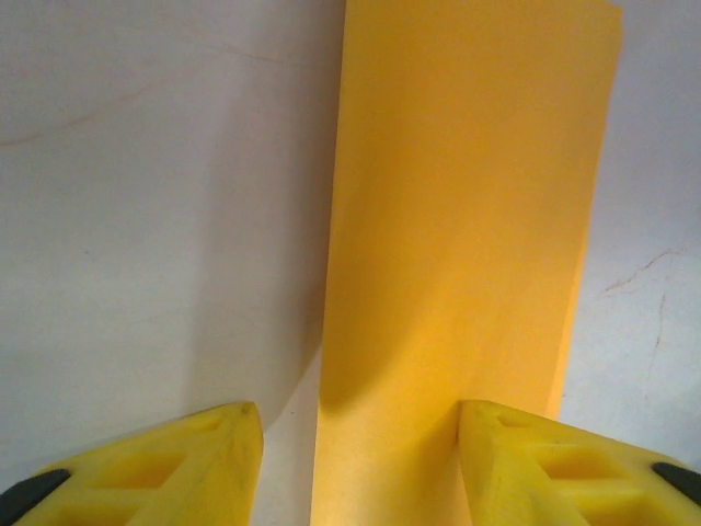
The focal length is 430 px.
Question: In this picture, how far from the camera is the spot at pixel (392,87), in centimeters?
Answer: About 8.7 centimeters.

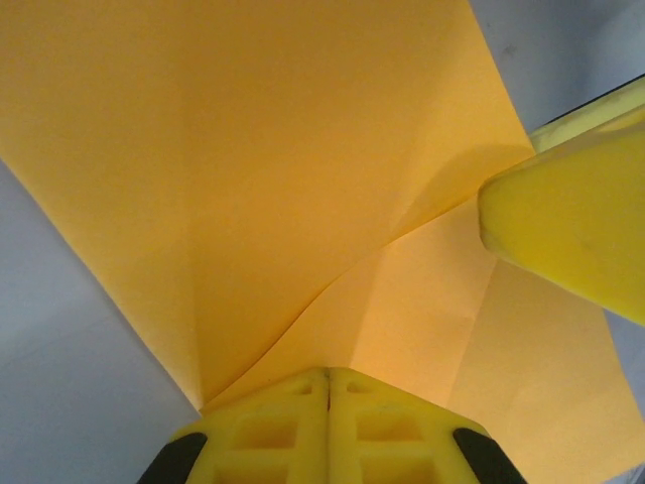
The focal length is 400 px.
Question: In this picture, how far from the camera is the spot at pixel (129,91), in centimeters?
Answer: About 6.6 centimeters.

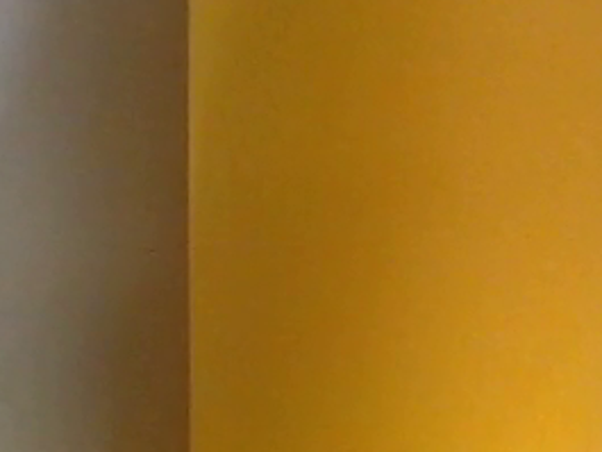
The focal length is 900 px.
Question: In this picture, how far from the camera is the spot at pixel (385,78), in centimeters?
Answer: About 7.6 centimeters.

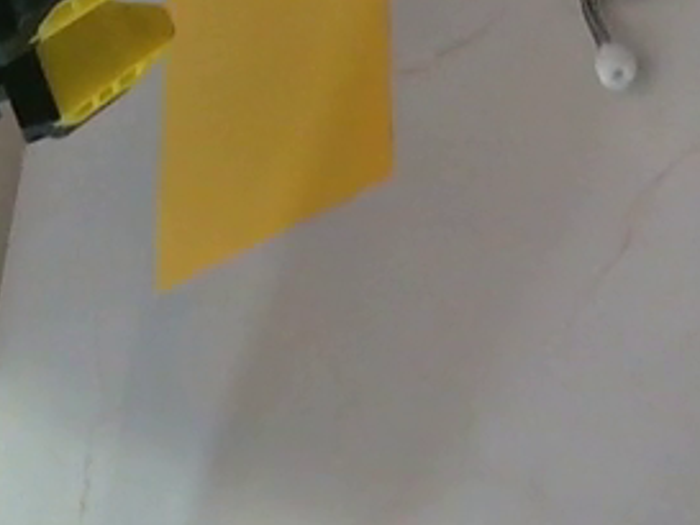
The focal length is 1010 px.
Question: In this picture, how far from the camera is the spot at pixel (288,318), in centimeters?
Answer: About 43.0 centimeters.

